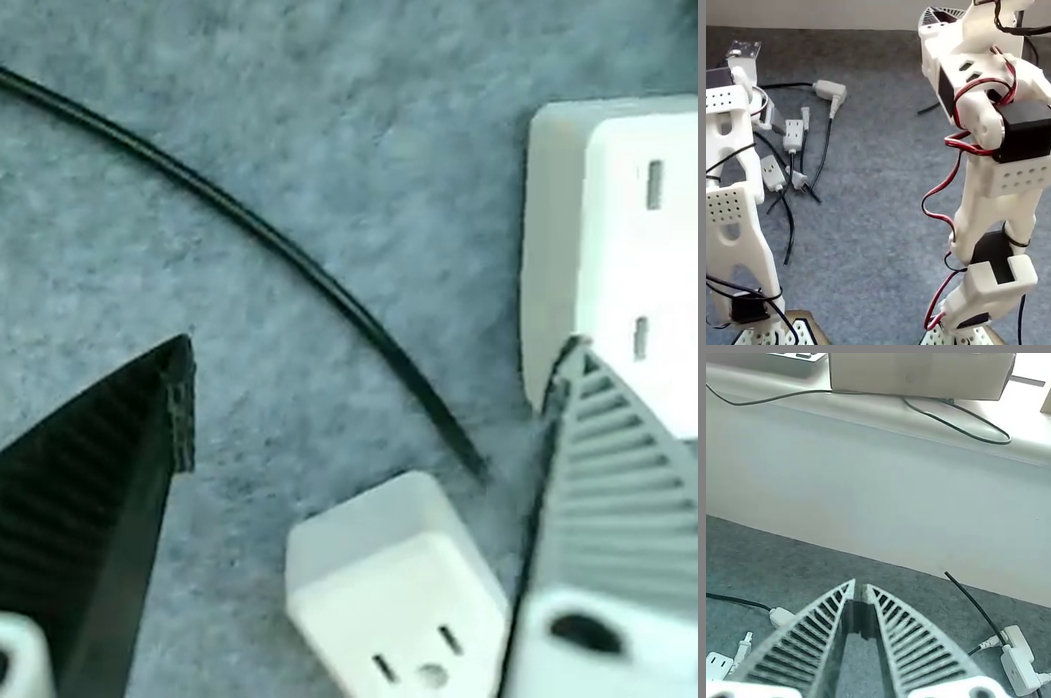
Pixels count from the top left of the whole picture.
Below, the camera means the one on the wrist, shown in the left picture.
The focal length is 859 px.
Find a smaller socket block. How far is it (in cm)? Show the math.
Position in the image: (397, 592)
Opposite edges: (319, 656), (482, 557)
Apparent size = √((482 - 319)² + (656 - 557)²) = 191 px
Physical size ≈ 3.2 cm
Distance = focal length × physical size / apparent size = 859 × 3.2 / 191 = 14.4 cm
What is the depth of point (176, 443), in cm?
12.3
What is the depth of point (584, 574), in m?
0.080
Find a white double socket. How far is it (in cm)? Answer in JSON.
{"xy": [651, 243], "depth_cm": 12.9}
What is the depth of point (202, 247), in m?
0.144
